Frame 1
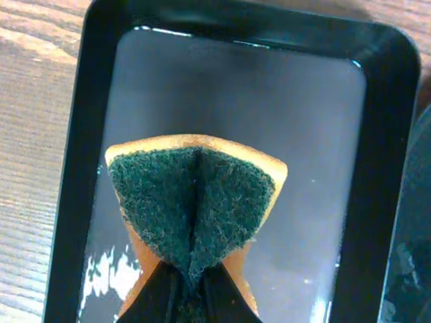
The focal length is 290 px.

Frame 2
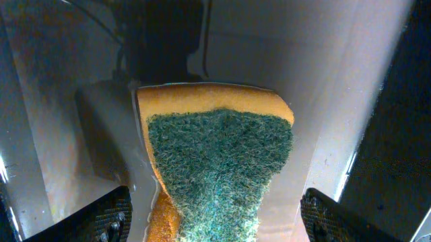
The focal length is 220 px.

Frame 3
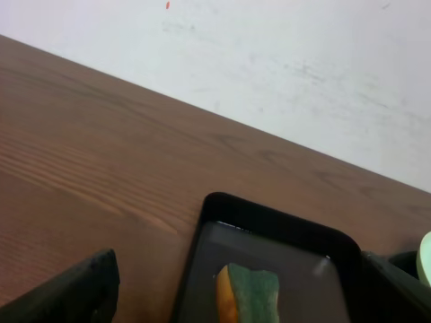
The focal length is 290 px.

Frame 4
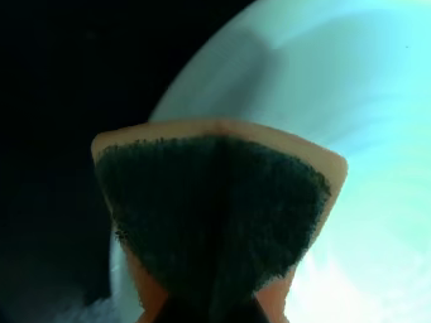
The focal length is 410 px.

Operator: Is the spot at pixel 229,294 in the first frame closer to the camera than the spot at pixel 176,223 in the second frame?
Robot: yes
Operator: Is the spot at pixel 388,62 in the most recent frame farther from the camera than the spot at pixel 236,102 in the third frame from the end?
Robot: yes
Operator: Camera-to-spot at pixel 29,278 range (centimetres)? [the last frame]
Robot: 14 centimetres
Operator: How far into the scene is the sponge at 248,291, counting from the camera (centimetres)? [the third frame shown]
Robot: 24 centimetres
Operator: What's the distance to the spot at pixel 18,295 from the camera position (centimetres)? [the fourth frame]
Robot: 14 centimetres
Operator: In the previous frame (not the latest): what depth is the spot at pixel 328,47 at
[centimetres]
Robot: 49 centimetres
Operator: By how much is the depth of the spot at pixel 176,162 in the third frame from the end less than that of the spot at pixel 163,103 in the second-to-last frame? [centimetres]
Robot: 49 centimetres
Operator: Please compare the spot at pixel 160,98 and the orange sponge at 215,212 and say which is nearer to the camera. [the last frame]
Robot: the orange sponge at 215,212
